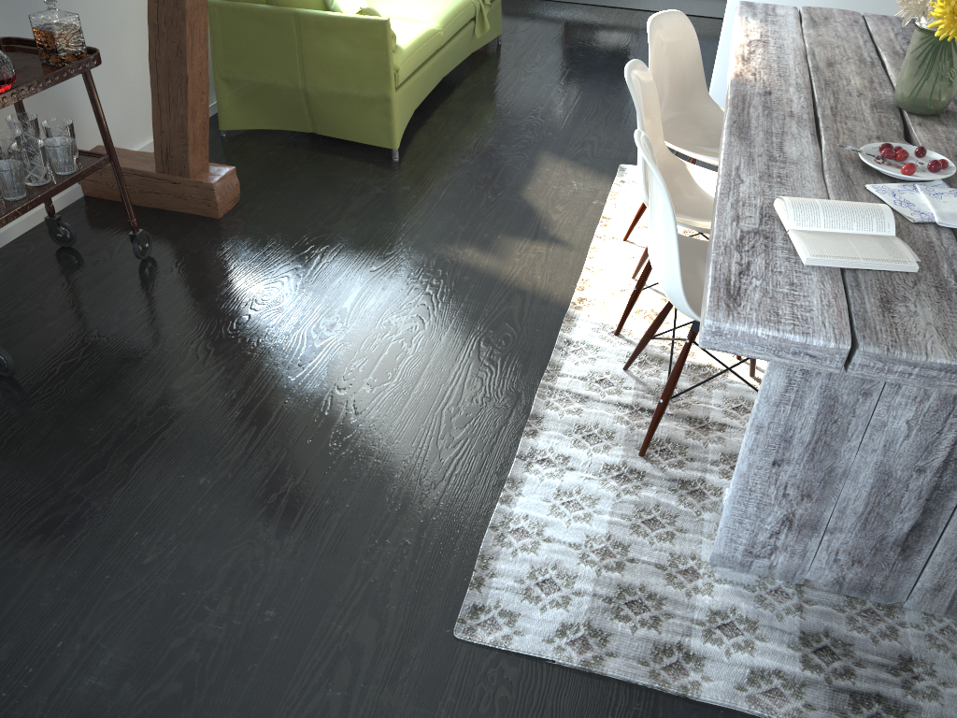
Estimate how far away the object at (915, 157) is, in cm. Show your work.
Edges: (864, 158), (954, 167)
Real span ≈ 20.4 cm
Span in the image = √((954 - 864)² + (167 - 158)²) = 90 px
Focal length ≈ 830 px
Depth = focal length × real span / span in the image = 830 × 20.4 / 90 = 188.1 cm
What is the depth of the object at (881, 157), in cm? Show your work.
Edges: (838, 144), (923, 165)
Real span ≈ 19.7 cm
Span in the image = √((923 - 838)² + (165 - 144)²) = 88 px
Depth = focal length × real span / span in the image = 830 × 19.7 / 88 = 185.8 cm
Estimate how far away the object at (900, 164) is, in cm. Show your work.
Edges: (867, 155), (924, 165)
Real span ≈ 12.9 cm
Span in the image = √((924 - 867)² + (165 - 155)²) = 58 px
Depth = focal length × real span / span in the image = 830 × 12.9 / 58 = 184.6 cm
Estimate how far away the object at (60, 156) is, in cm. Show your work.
Edges: (59, 136), (59, 175)
Real span ≈ 12.3 cm
Span in the image = 175 - 136 = 39 px
Depth = focal length × real span / span in the image = 830 × 12.3 / 39 = 261.8 cm
